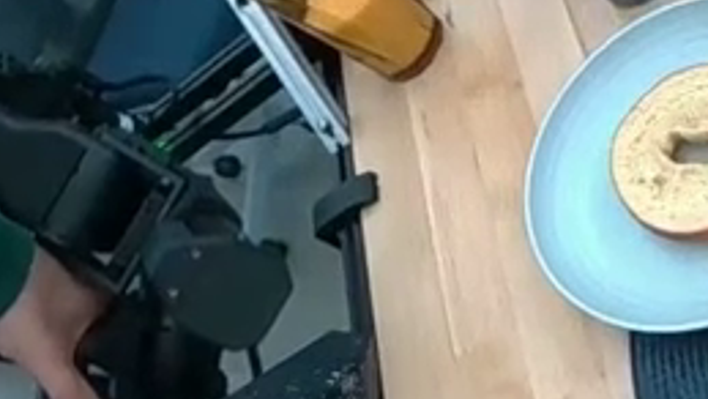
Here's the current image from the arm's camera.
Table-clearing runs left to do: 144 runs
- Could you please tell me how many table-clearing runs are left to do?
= There are 144 runs left to do.
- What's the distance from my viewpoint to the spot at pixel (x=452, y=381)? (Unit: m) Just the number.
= 0.521
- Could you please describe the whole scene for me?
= A light wooden tabletop holds a pale blue plate with a bagel on it, and an amber-coloured container lies in view near the top. To the left, beyond the table's edge, there is dark mechanical equipment with metal rails. Part of a person's hand and a green sleeve can be seen at the lower left.
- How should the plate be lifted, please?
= Hold it by the rim and keep it level.
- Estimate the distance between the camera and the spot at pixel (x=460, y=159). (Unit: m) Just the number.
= 0.595
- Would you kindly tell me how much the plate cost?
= Sorry, I can't tell from a photo.
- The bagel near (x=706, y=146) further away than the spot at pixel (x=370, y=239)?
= No
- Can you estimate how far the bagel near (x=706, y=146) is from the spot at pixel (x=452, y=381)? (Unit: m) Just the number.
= 0.200
